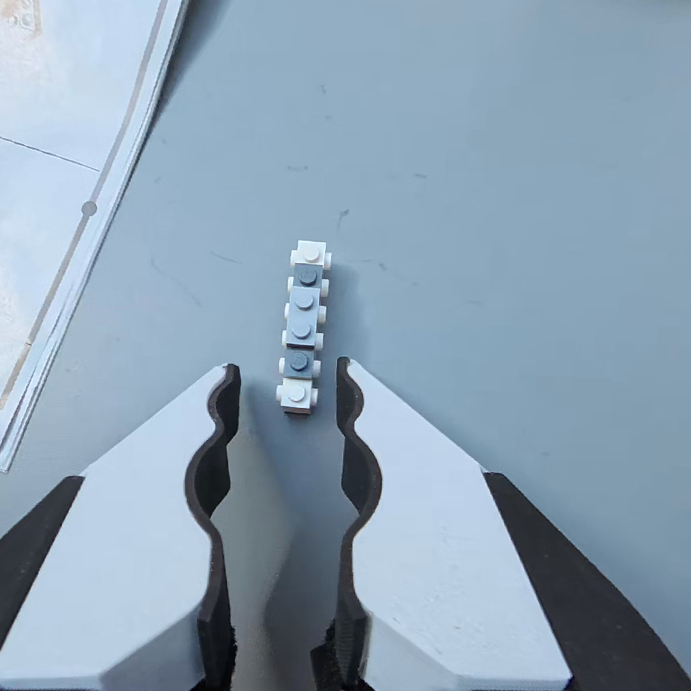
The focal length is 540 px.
### How far is the point at x=378, y=570 located from the point at x=424, y=225, in cm? Reply in plain English.
Looks like 12.3 cm.

### Estimate how far from the lens the point at x=177, y=655 is. Measure in cm. Reply in plain English.
Around 6.2 cm.

### Distance of the point at x=453, y=100 from the lens, in cm? Reply in plain English.
The depth is 18.7 cm.

### Looking at this photo, what's the depth of the point at x=378, y=570, in cm? Reply in plain English.
7.4 cm.

### I'd like to know the distance between the point at x=453, y=100 and the point at x=336, y=562. Measure in cm. Reply in plain English.
About 14.8 cm.

### So how far away from us is the point at x=336, y=562 in this picture, in cm? Reply in plain English.
The depth is 14.7 cm.

### Find the distance between the point at x=514, y=358 and the camera. Measure in cm. Reply in plain English.
Looks like 16.5 cm.

